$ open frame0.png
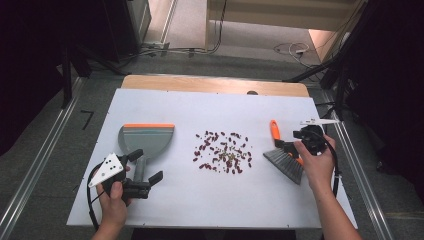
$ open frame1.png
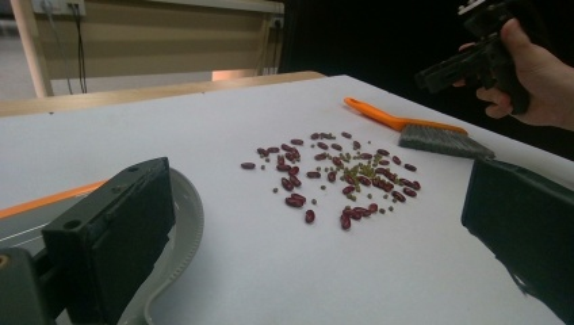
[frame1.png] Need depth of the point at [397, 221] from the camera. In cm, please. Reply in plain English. The range from the camera to the point at [397, 221] is 28cm.
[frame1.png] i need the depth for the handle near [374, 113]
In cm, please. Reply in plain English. The photo places the handle near [374, 113] at a depth of 49cm.
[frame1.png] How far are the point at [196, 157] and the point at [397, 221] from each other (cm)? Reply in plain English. The point at [397, 221] lies at a distance from the point at [196, 157] of about 21cm.
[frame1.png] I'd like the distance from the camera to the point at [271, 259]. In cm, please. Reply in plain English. The point at [271, 259] has a depth from the camera of 21cm.
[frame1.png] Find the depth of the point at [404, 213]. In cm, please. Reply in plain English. The photo places the point at [404, 213] at a depth of 29cm.
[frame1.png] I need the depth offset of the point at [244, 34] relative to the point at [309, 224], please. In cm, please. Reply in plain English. Measured from the camera, the point at [244, 34] sits behind the point at [309, 224] by 146cm.
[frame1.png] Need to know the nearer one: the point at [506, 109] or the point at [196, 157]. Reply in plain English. Of the point at [196, 157] and the point at [506, 109], the one nearer the lens is the point at [196, 157].
